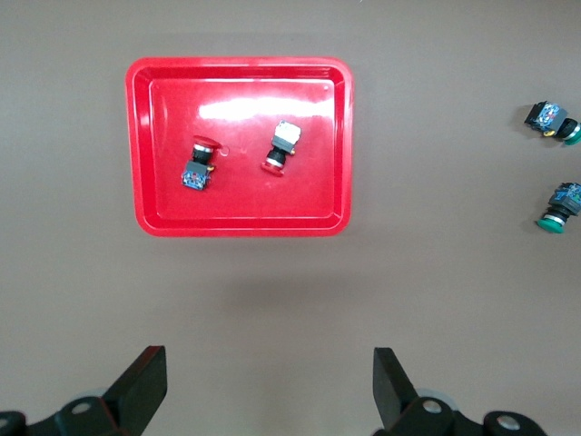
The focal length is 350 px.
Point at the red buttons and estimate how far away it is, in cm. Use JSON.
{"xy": [199, 166], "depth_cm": 52.4}
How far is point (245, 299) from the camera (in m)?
0.593
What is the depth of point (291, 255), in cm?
58.0
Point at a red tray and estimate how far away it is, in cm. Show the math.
Location: (241, 64)
Endpoints: (130, 147), (352, 147)
Apparent size = 352 - 130 = 222 px
Actual size ≈ 33.1 cm
Depth = focal length · actual size / apparent size = 350 · 33.1 / 222 = 52.2 cm
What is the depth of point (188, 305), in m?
0.593
